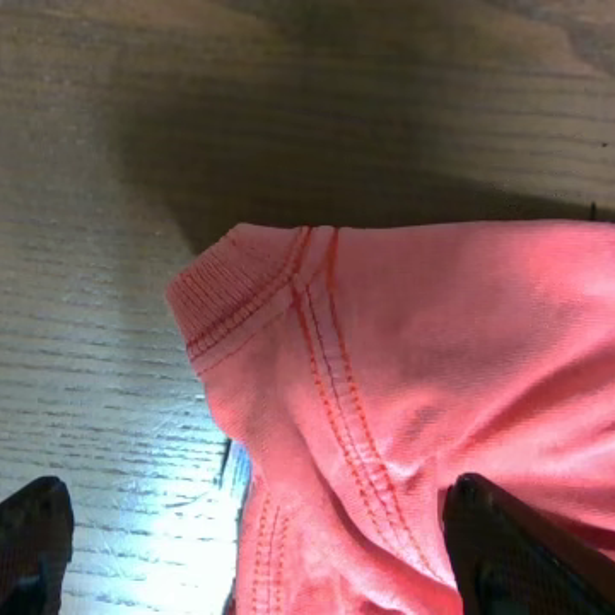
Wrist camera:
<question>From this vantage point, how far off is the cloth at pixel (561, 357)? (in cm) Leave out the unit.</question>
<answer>14.4</answer>
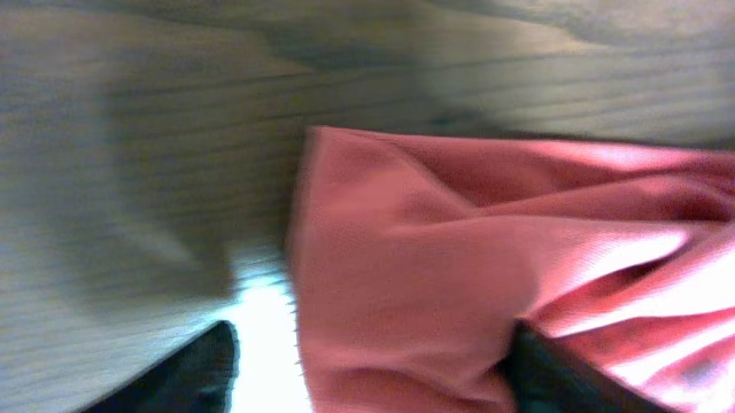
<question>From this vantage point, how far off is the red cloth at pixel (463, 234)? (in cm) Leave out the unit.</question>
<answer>9.2</answer>
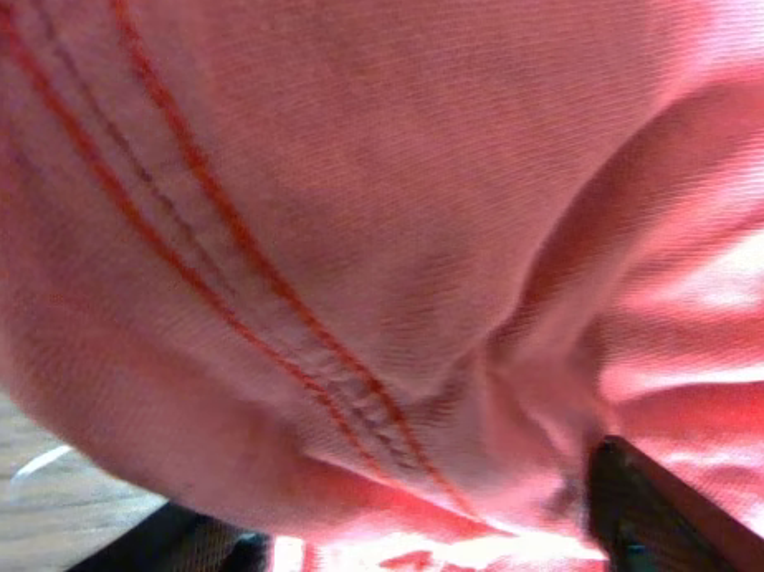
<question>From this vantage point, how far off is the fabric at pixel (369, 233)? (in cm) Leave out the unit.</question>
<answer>7.4</answer>
